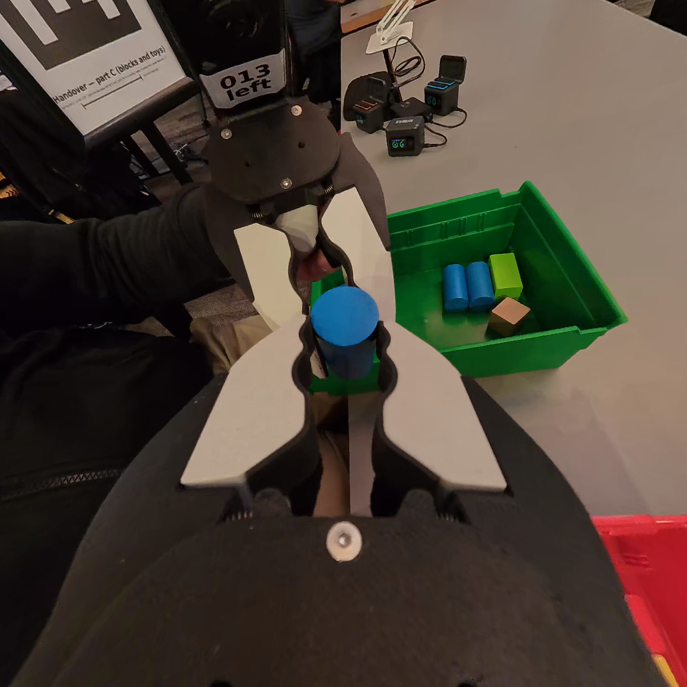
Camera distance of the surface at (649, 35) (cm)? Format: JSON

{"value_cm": 63.9}

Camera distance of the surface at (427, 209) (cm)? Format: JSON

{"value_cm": 36.7}

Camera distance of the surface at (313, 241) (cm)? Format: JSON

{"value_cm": 19.0}

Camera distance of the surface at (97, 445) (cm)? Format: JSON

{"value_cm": 25.0}

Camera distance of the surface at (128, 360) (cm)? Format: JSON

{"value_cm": 31.8}

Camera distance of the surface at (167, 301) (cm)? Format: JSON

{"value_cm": 39.3}

